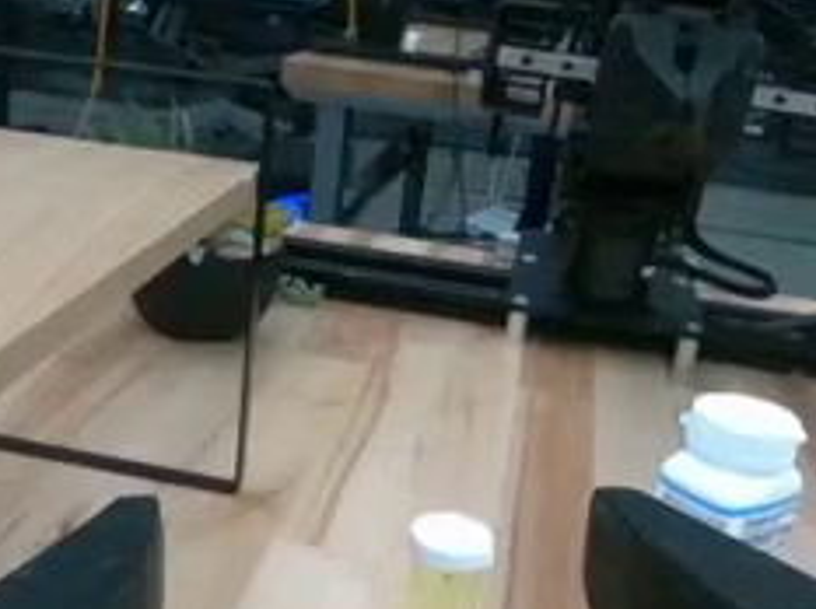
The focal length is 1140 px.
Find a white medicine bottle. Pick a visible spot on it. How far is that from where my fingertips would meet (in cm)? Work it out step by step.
Where the fingertips would meet: pixel (375, 548), depth ≈ 11.0 cm
White medicine bottle: pixel (730, 477), depth ≈ 41.8 cm
Forward = object depth - fingertip depth = 41.8 - 11.0 = 30.8 cm
Right of the fingertips ≈ 16.0 cm
Down from the fingertips ≈ 2.8 cm
Straight-line distance = √(forward² + right² + down²) = √(30.8² + 16.0² + 2.8²) = 34.8 cm
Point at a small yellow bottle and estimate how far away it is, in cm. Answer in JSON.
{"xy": [450, 579], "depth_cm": 35.7}
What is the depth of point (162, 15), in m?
4.155
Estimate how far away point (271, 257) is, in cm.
67.8
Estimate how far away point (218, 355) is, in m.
0.666
